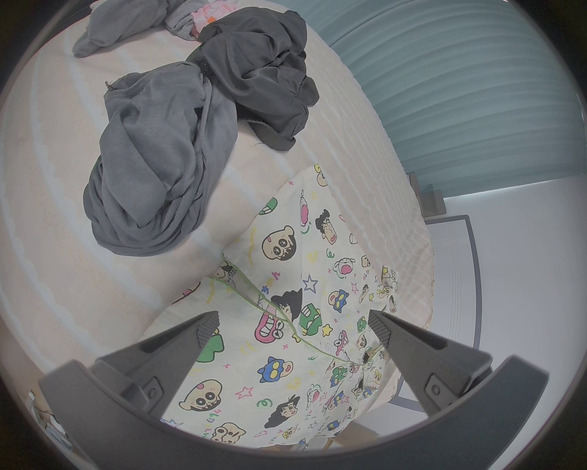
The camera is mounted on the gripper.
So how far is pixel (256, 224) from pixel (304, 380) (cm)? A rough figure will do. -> Approximately 25 centimeters.
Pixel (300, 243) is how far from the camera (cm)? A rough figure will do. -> Estimated at 21 centimeters.
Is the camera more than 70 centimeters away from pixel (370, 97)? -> Yes
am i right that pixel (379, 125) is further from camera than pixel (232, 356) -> Yes
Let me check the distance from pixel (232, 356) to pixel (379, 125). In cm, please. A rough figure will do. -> I get 111 centimeters.
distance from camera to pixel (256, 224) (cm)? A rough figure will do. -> About 18 centimeters from the camera.
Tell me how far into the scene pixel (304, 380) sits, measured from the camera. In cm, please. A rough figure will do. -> It's 19 centimeters away.
